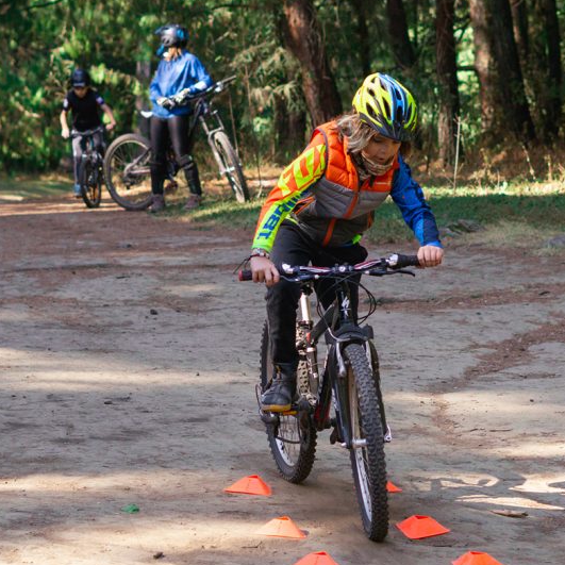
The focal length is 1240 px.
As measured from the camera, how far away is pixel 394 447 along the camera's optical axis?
6.35m

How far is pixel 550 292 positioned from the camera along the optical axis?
10249 mm

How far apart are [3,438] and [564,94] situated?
1819cm

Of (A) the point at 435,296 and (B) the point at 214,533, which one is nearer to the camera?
(B) the point at 214,533

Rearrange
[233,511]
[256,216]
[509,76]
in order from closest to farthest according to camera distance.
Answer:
[233,511] < [256,216] < [509,76]

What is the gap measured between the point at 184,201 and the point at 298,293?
1264 centimetres

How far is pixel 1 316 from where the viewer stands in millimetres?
9538

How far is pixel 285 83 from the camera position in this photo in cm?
2210

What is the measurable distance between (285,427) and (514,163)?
1563 cm

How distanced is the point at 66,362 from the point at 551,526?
150 inches

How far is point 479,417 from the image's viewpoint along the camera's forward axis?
6875 millimetres

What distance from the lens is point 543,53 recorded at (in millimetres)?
25110

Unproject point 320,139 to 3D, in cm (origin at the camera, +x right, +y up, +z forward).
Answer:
(16, 60, 519)

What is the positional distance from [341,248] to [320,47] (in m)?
14.0

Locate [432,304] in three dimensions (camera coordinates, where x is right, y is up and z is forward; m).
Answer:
(1.22, -0.18, 10.03)

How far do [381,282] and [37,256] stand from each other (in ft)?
12.8

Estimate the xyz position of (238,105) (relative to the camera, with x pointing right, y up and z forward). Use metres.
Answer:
(-0.90, 3.65, 25.55)

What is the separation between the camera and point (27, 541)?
4449mm

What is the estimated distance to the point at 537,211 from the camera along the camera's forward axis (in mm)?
13986

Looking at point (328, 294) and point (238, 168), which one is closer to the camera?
point (328, 294)

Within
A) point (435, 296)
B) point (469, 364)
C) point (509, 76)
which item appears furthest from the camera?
point (509, 76)

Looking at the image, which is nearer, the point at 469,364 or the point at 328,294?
the point at 328,294

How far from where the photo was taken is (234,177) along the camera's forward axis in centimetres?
1628
